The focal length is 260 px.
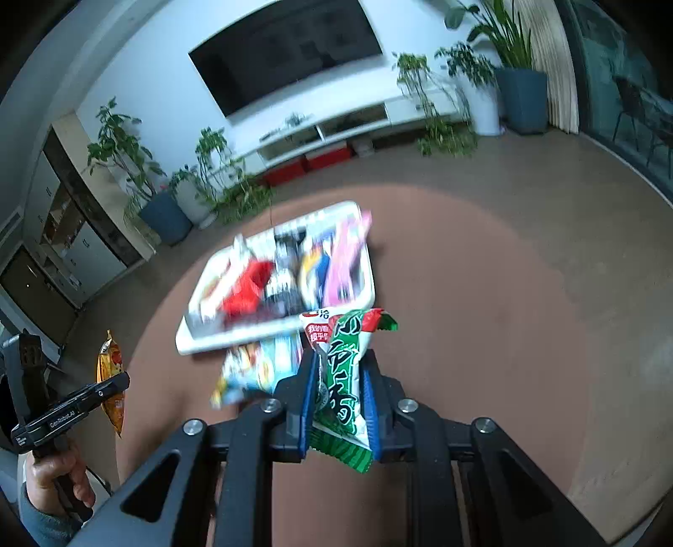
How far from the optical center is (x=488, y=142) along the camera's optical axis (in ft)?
4.754

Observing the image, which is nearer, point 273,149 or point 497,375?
point 497,375

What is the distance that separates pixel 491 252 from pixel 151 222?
2.963m

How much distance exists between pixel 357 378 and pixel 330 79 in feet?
7.759

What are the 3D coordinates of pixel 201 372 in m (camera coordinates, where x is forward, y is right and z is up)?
(0.301, -0.181, -0.108)

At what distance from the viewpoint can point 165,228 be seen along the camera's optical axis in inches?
88.35

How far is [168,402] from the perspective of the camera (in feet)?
0.933

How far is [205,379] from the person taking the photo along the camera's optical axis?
0.291 meters

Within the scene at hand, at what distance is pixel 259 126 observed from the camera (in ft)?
6.262

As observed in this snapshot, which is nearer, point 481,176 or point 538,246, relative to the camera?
point 538,246

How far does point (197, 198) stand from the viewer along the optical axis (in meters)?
2.130

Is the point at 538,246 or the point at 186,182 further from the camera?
the point at 186,182

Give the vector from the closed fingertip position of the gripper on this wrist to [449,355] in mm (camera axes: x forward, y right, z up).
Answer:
(76, 97, -19)

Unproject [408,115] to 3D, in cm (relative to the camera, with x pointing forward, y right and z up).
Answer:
(151.6, 52.5, 129.3)

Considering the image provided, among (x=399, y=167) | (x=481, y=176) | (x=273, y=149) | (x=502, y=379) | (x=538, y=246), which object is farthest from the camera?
(x=273, y=149)

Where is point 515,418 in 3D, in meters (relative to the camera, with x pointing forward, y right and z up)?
(0.145, 0.137, -0.097)

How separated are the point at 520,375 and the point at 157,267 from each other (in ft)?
9.860

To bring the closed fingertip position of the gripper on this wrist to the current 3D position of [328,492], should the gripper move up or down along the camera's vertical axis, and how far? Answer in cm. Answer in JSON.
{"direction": "down", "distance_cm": 12.5}

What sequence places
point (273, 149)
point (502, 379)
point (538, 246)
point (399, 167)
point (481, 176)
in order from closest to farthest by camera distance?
point (502, 379) → point (538, 246) → point (481, 176) → point (399, 167) → point (273, 149)

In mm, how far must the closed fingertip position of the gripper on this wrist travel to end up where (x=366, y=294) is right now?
131

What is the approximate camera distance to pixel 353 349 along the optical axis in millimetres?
100

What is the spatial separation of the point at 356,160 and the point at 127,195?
2593 millimetres

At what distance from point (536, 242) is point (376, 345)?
3.331 feet

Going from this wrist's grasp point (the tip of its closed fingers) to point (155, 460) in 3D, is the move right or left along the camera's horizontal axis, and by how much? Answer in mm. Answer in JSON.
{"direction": "left", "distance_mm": 47}

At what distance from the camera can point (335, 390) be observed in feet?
0.315

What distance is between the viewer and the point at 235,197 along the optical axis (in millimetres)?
2165

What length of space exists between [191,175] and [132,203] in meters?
0.968
